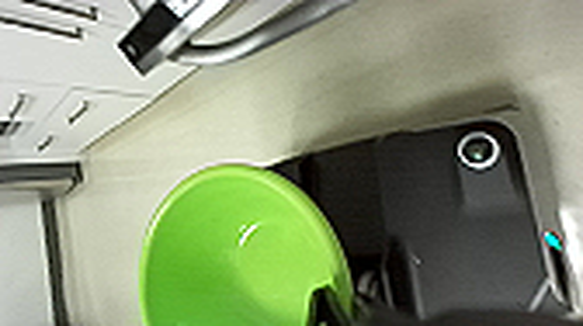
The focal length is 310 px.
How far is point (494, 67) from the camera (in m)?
0.715
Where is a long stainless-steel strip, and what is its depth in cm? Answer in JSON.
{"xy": [88, 15], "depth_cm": 84.1}
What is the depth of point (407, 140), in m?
0.572
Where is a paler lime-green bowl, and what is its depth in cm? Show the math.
Pixel: (241, 254)
Endpoints: (147, 246), (338, 246)
Apparent span = 338 - 147 = 191 px
Physical span ≈ 11.3 cm
Distance from the camera = focal length · physical span / apparent span = 310 · 11.3 / 191 = 18.3 cm
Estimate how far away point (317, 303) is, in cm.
14.8
